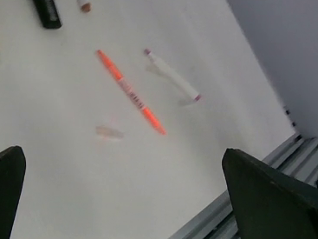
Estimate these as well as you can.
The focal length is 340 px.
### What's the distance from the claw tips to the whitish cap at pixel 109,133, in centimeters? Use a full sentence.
The distance separating the whitish cap at pixel 109,133 from the fingertips is 24.3 cm.

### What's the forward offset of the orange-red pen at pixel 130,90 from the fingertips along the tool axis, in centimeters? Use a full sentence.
Along the gripper's pointing direction, the orange-red pen at pixel 130,90 lies ahead of the fingertips by 22.3 cm.

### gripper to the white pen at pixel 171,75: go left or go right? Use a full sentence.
The side of the gripper that the white pen at pixel 171,75 is on is the right.

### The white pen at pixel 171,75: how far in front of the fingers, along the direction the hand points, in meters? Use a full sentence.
To be level with the white pen at pixel 171,75, the gripper must still advance 0.287 m.

